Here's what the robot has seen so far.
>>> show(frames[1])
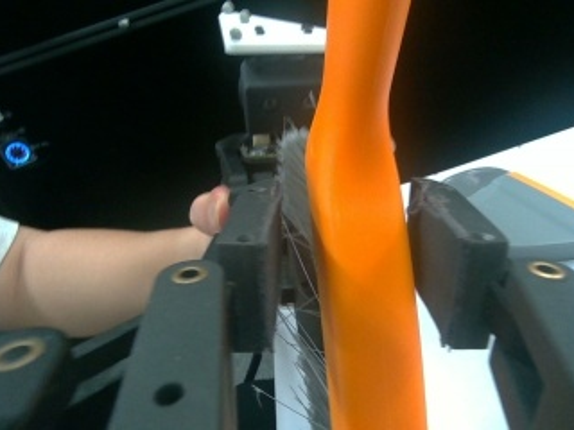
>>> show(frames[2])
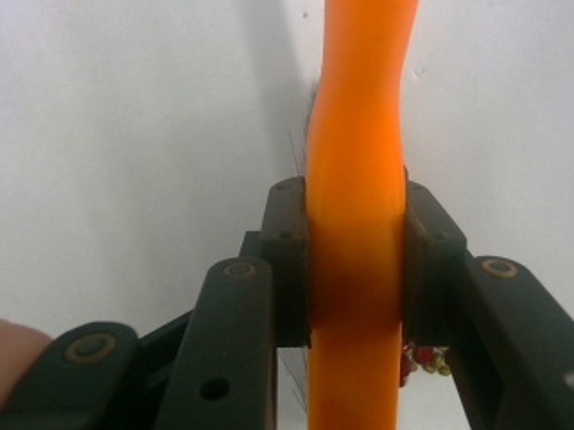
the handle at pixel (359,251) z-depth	8 cm
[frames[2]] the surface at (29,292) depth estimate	17 cm
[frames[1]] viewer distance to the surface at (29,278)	36 cm
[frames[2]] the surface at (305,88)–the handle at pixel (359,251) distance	9 cm
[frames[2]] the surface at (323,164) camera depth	8 cm
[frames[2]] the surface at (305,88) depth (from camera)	14 cm
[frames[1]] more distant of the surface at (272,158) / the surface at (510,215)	The surface at (510,215)
